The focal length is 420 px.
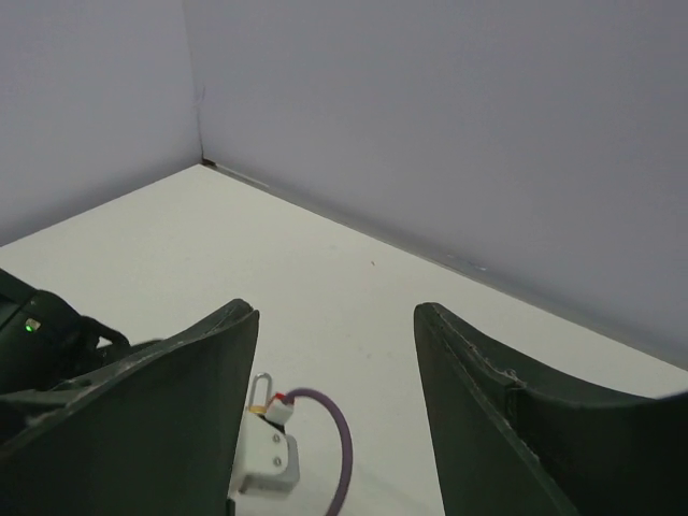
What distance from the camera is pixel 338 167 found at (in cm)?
82.9

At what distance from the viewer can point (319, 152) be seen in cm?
83.4

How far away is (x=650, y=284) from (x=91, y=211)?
97.0 cm

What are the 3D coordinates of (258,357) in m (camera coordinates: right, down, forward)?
(-0.112, 0.139, 0.569)

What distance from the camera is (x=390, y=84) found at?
688mm

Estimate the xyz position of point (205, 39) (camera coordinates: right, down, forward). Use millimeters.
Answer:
(-276, -439, 853)

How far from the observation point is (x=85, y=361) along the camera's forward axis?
10.80 inches

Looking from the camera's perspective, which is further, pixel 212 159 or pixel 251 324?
pixel 212 159

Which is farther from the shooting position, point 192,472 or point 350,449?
point 350,449

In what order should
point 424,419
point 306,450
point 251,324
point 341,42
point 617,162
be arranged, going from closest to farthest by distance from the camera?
point 251,324, point 306,450, point 424,419, point 617,162, point 341,42

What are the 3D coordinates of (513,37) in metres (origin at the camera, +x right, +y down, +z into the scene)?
(0.232, -0.293, 0.563)

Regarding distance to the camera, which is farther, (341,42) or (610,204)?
(341,42)

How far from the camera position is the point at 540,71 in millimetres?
566

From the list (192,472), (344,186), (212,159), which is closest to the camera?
(192,472)

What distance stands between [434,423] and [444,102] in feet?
2.05

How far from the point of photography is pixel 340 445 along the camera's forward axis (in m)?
0.48

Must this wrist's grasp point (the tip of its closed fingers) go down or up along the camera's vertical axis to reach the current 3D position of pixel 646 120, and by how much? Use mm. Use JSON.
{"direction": "up", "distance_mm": 189}

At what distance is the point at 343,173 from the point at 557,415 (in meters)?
0.80

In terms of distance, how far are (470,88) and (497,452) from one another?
2.107 ft

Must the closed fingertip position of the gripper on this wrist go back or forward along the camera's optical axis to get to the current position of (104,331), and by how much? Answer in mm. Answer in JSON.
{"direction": "forward", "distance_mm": 144}

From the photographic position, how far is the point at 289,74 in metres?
0.79

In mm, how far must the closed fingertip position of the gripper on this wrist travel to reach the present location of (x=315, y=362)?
442

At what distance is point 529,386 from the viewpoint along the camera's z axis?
0.232 feet

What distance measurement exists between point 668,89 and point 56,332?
0.67m

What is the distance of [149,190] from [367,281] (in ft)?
1.68

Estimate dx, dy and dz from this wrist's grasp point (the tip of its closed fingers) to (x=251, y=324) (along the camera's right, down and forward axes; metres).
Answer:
(-0.028, 0.005, -0.008)

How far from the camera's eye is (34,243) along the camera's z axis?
0.72 meters
